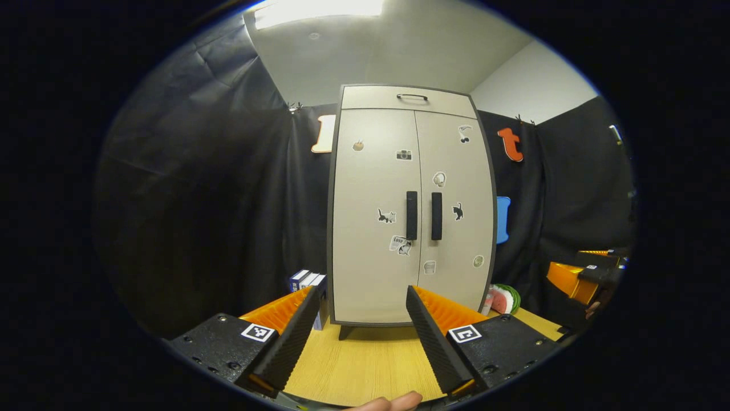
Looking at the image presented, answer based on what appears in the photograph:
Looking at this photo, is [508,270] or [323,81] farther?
[323,81]

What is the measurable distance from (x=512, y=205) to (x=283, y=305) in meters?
1.13

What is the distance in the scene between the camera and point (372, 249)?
47.9 centimetres

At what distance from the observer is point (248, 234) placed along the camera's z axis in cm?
64.9

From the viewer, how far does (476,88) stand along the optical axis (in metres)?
1.43

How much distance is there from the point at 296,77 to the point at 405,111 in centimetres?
135.9

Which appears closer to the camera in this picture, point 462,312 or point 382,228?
point 462,312

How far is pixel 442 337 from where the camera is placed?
0.07 meters

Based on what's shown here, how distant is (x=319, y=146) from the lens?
3.080 feet

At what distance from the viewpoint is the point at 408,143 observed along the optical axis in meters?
0.49

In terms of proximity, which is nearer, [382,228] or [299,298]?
[299,298]

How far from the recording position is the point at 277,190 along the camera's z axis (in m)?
0.87

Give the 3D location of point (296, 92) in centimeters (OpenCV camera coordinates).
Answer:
(-49.4, -96.8, 101.5)

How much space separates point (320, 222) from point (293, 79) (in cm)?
145.1

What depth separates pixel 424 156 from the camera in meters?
0.49

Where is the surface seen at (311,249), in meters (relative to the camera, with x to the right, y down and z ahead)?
(-0.281, 0.247, 0.927)

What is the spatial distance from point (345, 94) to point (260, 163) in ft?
1.63

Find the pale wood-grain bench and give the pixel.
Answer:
(370, 365)
